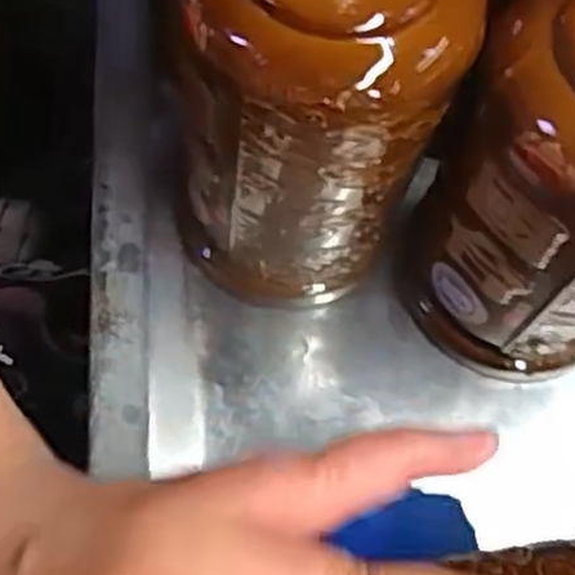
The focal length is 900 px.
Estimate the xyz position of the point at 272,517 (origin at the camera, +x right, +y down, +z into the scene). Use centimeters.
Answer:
(-0.4, 5.1, 20.8)

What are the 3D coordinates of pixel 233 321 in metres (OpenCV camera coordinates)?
(-0.022, 0.014, 0.375)

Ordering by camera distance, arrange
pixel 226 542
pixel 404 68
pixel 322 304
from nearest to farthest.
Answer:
1. pixel 226 542
2. pixel 404 68
3. pixel 322 304

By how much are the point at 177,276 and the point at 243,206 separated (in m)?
0.076

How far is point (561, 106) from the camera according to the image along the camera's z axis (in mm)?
256

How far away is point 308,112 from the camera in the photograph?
0.251 meters

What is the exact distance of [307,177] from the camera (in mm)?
283

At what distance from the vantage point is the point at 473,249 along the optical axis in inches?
12.18

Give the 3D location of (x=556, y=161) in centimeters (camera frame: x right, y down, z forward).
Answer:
(7.3, -3.5, 24.8)

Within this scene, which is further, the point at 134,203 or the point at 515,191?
the point at 134,203

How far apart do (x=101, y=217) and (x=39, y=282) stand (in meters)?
0.191

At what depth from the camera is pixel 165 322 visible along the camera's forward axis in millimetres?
371

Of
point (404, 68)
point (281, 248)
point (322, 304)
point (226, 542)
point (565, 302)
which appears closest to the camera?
point (226, 542)

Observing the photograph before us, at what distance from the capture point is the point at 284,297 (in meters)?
0.373

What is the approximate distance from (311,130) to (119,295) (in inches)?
5.63

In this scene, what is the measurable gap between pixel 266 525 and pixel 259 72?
122 mm

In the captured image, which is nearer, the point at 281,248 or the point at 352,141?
the point at 352,141

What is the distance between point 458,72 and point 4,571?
179 mm

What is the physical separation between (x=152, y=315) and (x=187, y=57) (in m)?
0.132

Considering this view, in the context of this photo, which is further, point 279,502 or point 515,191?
point 515,191

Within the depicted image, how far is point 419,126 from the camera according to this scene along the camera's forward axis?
0.271 m

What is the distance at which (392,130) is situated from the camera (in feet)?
0.868

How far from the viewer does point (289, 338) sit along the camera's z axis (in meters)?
0.371
